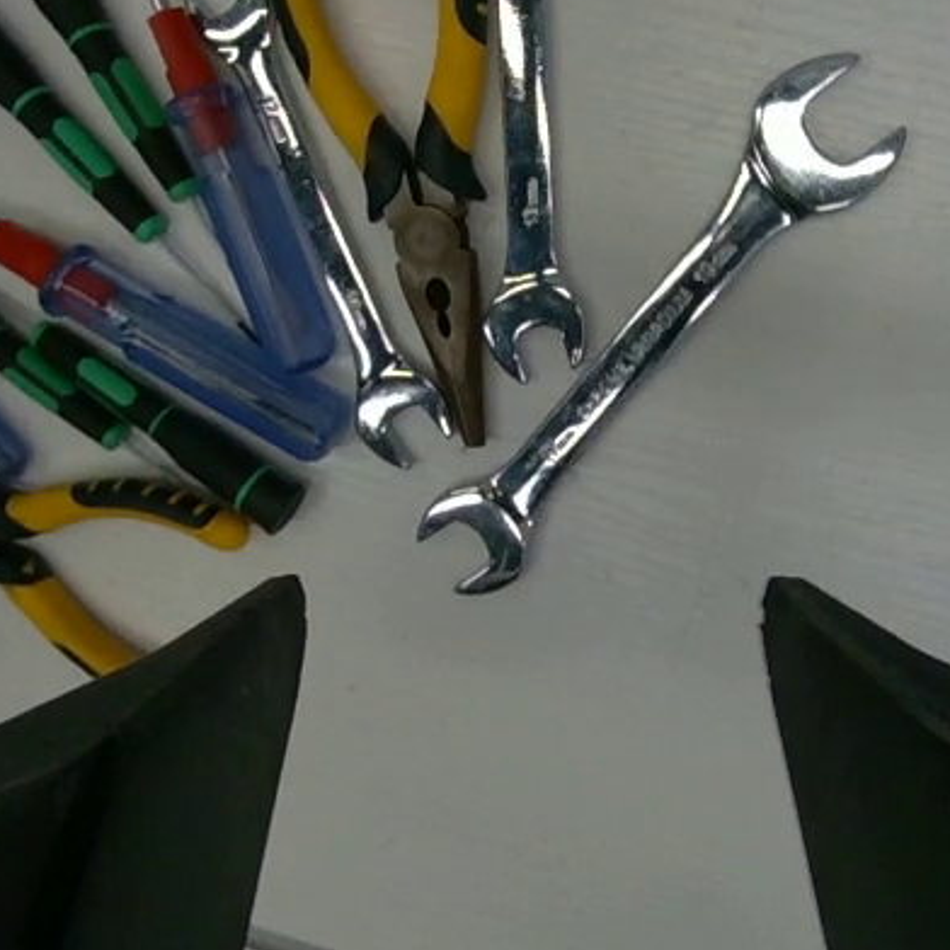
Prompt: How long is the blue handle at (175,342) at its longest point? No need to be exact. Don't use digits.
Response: Nine centimetres

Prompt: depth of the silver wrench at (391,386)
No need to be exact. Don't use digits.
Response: Twenty-eight centimetres

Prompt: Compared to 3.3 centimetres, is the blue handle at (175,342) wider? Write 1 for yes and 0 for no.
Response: 0

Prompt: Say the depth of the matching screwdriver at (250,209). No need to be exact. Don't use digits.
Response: Twenty-seven centimetres

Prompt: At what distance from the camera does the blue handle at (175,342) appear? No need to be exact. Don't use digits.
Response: Twenty-eight centimetres

